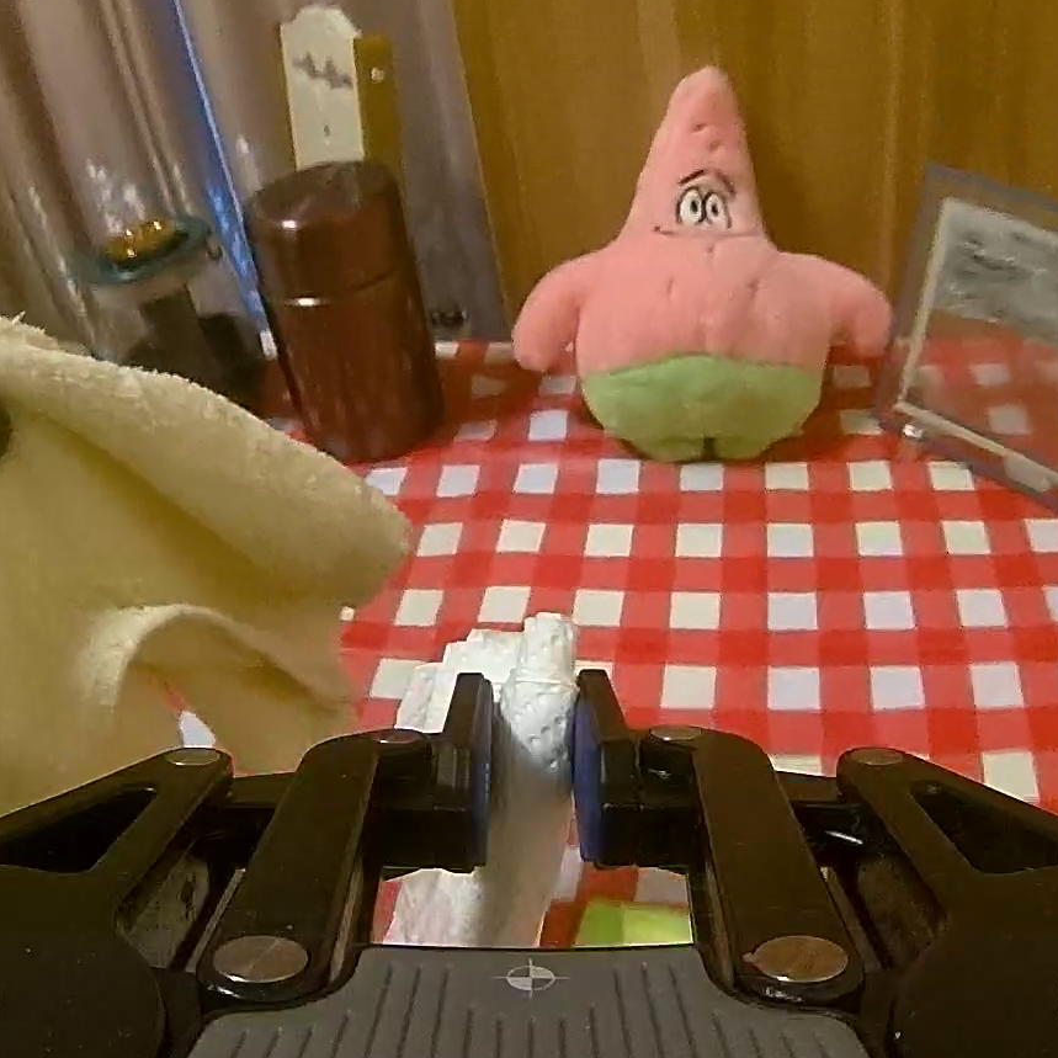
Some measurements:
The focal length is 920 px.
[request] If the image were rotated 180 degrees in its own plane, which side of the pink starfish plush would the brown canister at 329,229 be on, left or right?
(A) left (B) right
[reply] B
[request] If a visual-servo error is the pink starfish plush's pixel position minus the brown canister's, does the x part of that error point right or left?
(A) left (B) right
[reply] B
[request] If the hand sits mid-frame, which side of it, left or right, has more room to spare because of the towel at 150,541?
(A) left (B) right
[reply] B
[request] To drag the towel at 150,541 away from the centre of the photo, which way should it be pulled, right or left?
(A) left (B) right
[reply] A
